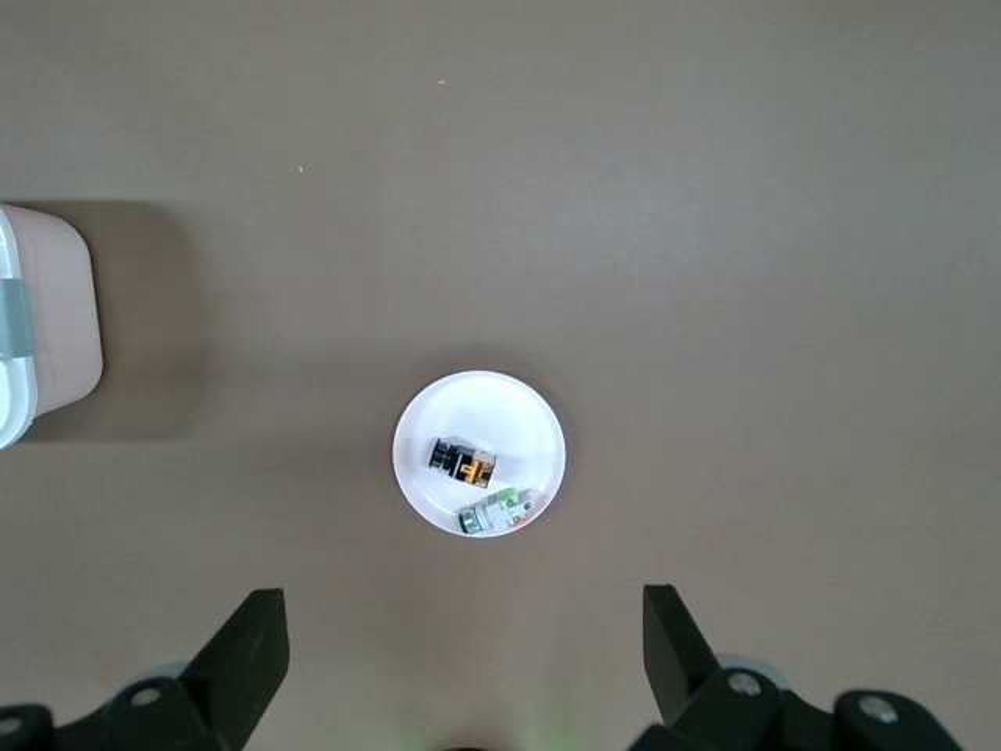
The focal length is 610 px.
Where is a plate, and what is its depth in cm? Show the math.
Location: (485, 410)
Opposite edges: (393, 454), (565, 454)
Size in the image = 565 - 393 = 172 px
Physical size ≈ 18.5 cm
Distance = focal length · physical size / size in the image = 610 · 18.5 / 172 = 65.6 cm
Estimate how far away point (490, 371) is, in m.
0.647
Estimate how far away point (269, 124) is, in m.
0.609
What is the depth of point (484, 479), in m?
0.635
